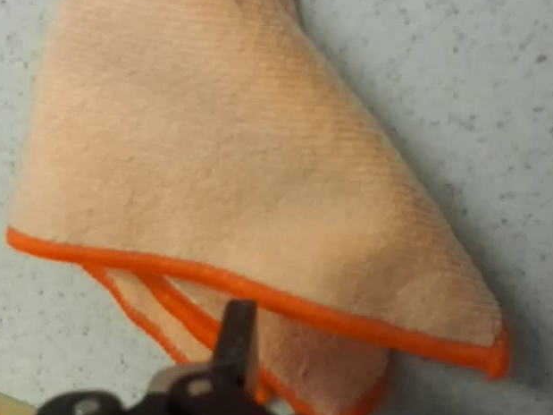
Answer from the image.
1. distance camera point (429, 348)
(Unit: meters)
Somewhere near 0.164 meters.
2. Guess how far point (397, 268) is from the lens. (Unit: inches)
About 6.4 inches.
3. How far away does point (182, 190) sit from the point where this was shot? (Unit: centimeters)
Somewhere near 17.9 centimeters.
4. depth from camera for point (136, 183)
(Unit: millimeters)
It's 183 millimeters away.
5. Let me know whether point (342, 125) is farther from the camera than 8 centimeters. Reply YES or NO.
YES
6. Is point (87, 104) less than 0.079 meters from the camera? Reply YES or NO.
NO
